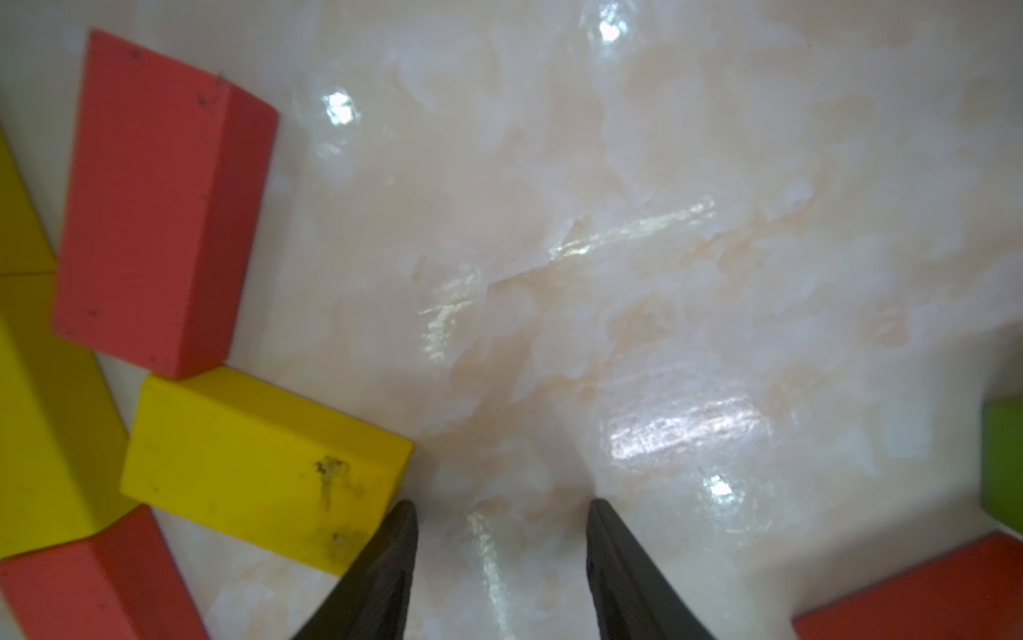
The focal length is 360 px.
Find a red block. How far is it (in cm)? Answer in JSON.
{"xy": [176, 134], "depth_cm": 7.3}
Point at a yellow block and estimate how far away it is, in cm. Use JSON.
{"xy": [243, 458], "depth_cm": 8.4}
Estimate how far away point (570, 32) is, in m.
0.08
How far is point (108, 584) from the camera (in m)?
0.09
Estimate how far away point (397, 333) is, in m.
0.09
